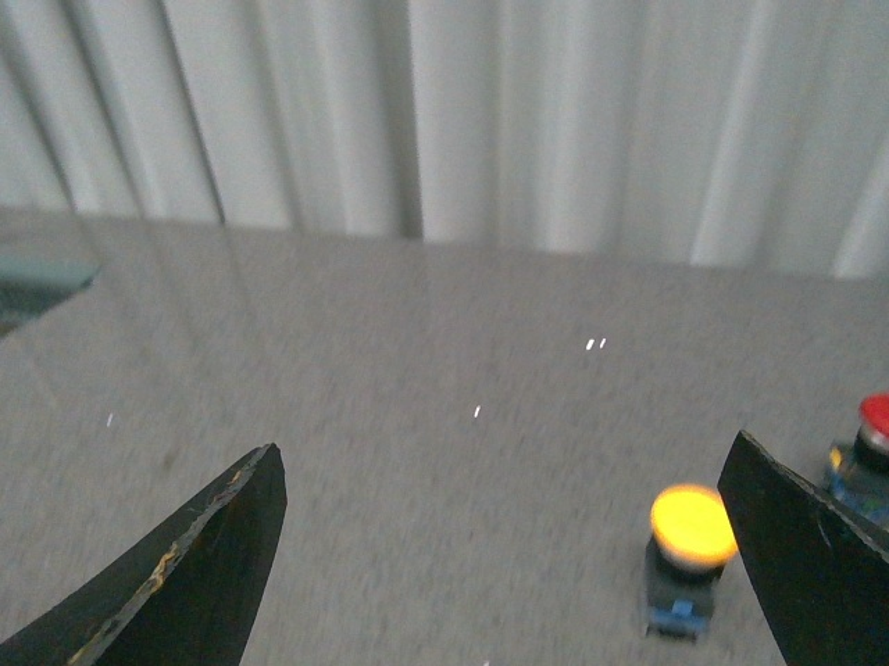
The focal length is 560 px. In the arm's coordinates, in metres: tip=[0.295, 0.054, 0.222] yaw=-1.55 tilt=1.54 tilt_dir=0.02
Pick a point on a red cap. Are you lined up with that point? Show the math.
Red cap: at (875, 418)
Going straight down, the gripper lands: below the image
Offset right in the image ≈ 0.202 m
Offset up in the image ≈ 0.136 m
Image right, in the arm's axes = (cos(yaw), sin(yaw)) = (cos(-1.55), sin(-1.55)) = (0.021, -1.000)
Image up, in the arm's axes = (-sin(yaw), cos(yaw)) = (1.000, 0.021)
Move = offset right · image right + offset up · image up = 0.202 · (0.021, -1.000) + 0.136 · (1.000, 0.021) = (0.140, -0.199) m
New position = tip + move = (0.295, 0.054) + (0.140, -0.199) = (0.435, -0.145) m
Length of the move = √(0.140² + (-0.199)²) = 0.243 m
Lined up (within 0.02 m)? 0.243 ≥ 0.02, so no
